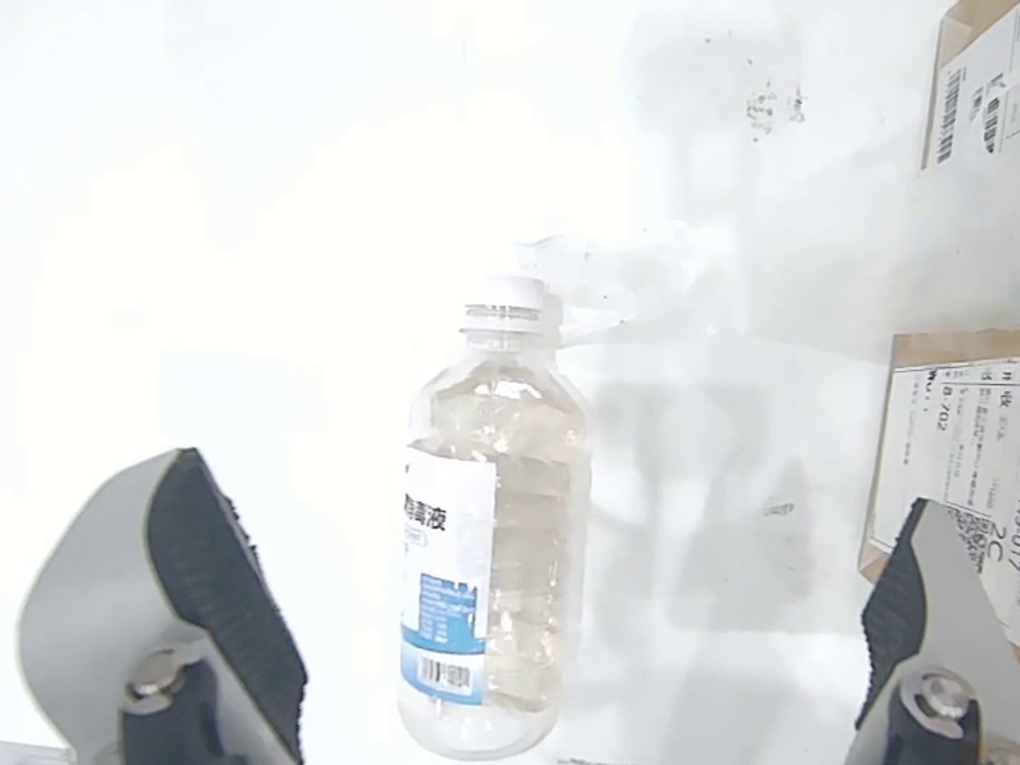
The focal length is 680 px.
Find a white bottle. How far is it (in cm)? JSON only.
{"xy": [494, 474], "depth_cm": 23.4}
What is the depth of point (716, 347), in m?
0.29
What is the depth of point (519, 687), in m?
0.26
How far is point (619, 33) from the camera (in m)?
0.27
